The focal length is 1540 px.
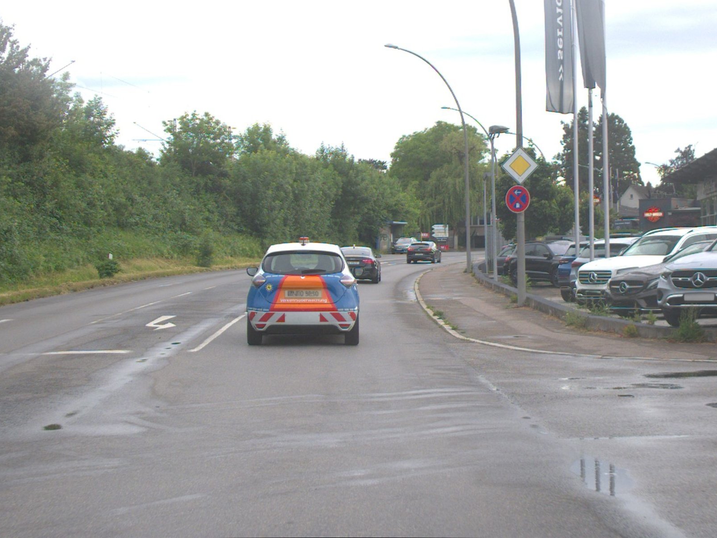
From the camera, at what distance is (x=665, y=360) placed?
808 inches

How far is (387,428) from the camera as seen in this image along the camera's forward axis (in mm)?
13510

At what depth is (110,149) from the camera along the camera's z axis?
66459 mm

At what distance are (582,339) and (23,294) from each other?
21.0 metres

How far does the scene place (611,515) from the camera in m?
8.97

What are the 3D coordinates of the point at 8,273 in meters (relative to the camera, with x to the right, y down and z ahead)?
(-10.46, 0.15, 45.77)

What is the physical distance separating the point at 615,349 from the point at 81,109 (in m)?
46.6

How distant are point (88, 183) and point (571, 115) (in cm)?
3090

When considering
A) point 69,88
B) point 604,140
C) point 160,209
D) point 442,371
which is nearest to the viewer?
point 442,371

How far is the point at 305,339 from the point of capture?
22237mm

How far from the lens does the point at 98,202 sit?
63747 mm

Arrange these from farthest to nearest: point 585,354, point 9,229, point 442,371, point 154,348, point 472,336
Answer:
point 9,229, point 472,336, point 154,348, point 585,354, point 442,371

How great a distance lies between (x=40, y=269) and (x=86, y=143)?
18.5 metres

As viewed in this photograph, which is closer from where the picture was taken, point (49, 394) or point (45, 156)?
point (49, 394)

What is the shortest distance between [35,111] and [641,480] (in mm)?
47319

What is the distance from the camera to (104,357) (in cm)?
2152

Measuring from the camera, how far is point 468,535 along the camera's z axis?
8416mm

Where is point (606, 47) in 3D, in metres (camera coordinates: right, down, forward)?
(5.20, -4.60, 32.22)

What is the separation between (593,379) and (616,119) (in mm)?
15714

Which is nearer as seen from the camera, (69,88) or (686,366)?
(686,366)

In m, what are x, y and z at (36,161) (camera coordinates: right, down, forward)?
(-11.98, -3.97, 56.91)

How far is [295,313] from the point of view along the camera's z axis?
2217 centimetres

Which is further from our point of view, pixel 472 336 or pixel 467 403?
pixel 472 336
